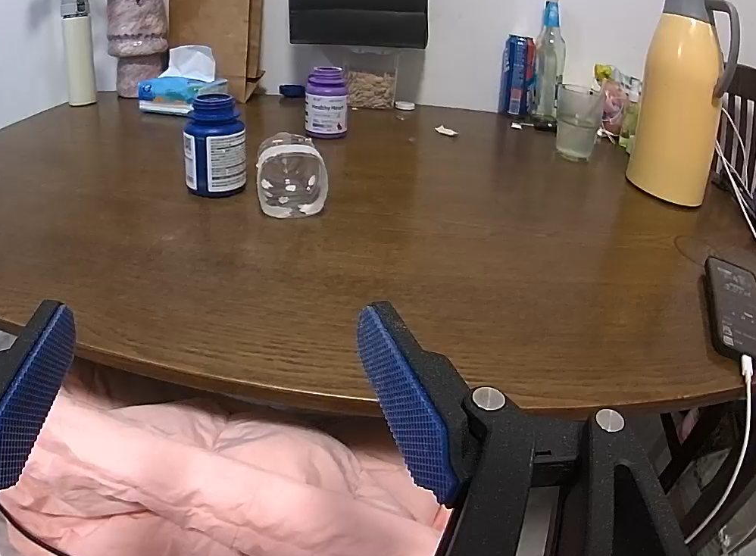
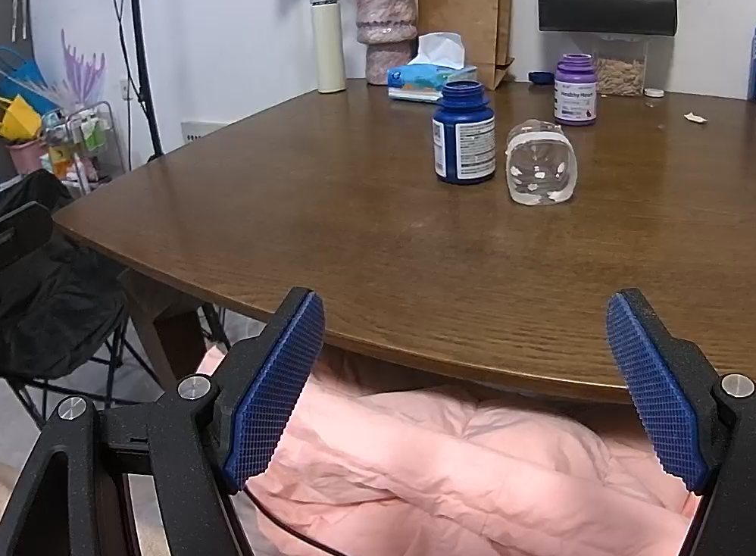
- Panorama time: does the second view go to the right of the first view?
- no
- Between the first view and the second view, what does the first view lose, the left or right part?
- left
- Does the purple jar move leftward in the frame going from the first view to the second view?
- no
